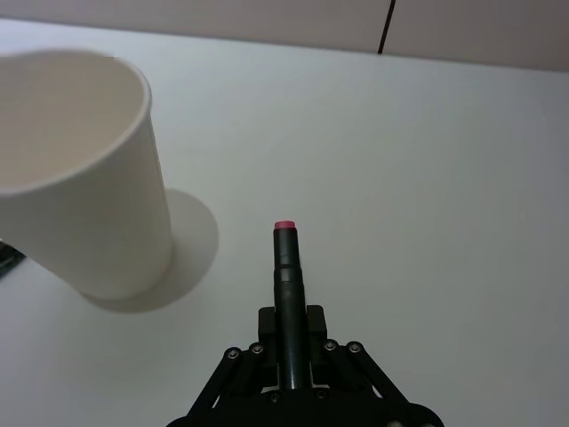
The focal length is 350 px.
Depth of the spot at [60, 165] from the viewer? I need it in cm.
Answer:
19.2
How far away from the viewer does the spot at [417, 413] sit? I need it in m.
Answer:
0.107
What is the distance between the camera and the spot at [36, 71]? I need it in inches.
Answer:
6.5
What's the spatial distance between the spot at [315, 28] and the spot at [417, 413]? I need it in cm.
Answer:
37.6
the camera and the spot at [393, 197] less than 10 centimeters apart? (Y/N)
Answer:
N
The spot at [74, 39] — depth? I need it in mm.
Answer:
382
